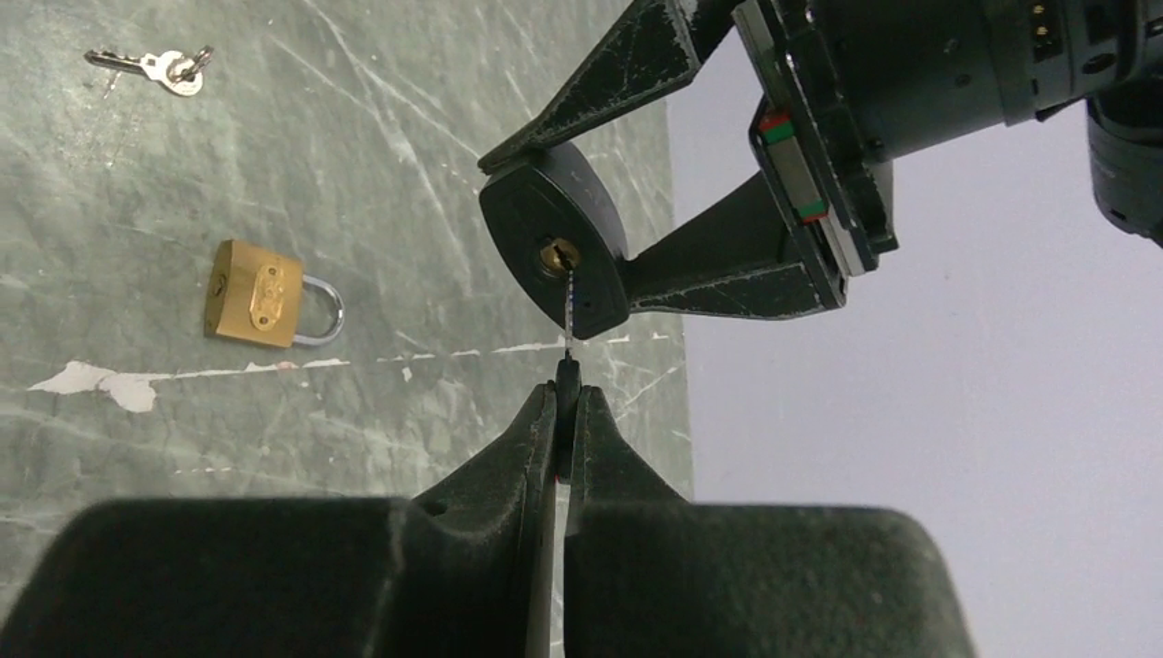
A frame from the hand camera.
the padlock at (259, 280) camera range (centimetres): 22.9
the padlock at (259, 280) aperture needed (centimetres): 3.6
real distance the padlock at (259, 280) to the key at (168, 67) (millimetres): 82
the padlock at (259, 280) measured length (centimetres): 6.0
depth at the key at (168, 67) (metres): 0.215
